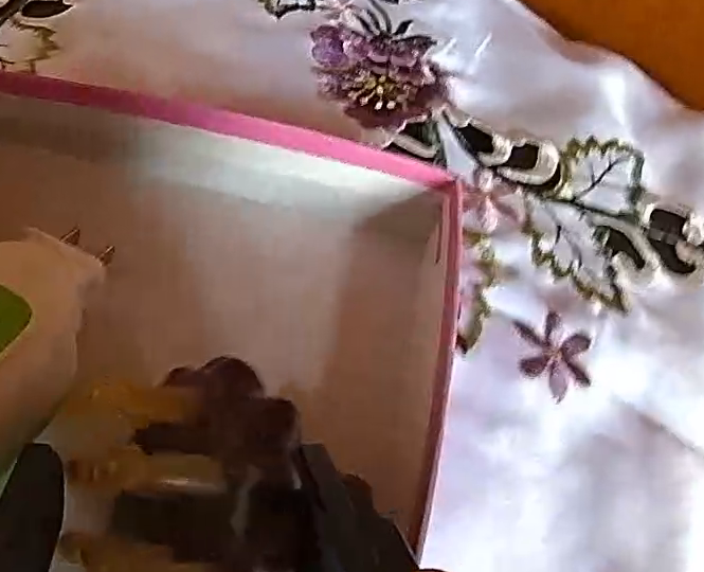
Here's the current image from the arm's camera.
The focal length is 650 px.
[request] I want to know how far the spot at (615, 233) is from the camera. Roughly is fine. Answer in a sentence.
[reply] The distance from the camera to the spot at (615, 233) is 0.23 metres.
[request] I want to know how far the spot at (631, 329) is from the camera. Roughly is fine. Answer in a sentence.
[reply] The distance from the camera to the spot at (631, 329) is 0.21 metres.
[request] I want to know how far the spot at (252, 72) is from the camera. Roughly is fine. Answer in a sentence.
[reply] The distance from the camera to the spot at (252, 72) is 0.23 metres.
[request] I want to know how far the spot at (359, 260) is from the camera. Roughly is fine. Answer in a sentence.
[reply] The distance from the camera to the spot at (359, 260) is 0.19 metres.
